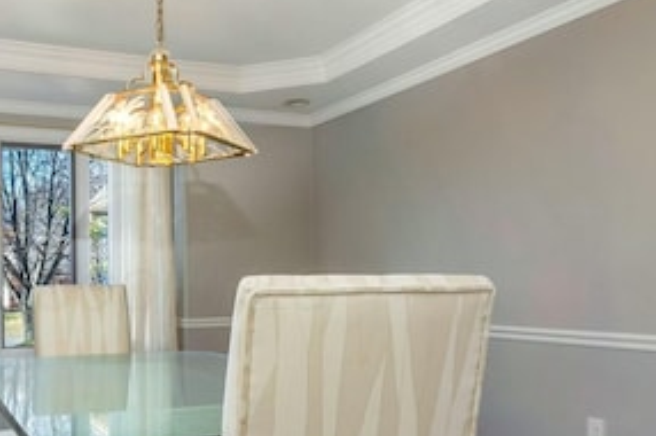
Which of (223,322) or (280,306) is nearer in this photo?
(280,306)

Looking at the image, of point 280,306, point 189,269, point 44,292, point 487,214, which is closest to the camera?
point 280,306

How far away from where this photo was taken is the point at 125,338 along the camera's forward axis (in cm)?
316

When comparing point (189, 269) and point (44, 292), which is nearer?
point (44, 292)

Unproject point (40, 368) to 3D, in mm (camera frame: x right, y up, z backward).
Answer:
(-1084, -565, -2436)

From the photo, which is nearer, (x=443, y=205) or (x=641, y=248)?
(x=641, y=248)

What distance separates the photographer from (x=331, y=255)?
15.8 ft

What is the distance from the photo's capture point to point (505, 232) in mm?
3639

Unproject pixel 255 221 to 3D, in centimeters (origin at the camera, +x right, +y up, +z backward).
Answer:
(-51, -3, -478)

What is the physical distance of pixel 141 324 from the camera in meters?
4.18

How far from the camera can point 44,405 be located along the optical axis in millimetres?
1710

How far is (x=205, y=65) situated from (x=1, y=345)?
2093 millimetres

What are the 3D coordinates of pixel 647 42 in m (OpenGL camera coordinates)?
(1.20, 0.66, -3.13)

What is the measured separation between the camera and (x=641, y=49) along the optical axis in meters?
3.15

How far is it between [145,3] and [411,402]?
2.54 metres

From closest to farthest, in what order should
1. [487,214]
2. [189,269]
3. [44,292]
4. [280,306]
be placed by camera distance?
[280,306] → [44,292] → [487,214] → [189,269]

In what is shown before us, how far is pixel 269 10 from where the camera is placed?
11.2ft

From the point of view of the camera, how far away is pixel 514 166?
11.9ft

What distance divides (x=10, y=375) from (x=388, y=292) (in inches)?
63.8

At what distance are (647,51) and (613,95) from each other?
0.65ft

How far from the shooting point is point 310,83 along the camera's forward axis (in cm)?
427

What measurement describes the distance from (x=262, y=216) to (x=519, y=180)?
1812 mm

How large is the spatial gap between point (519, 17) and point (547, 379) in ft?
5.39
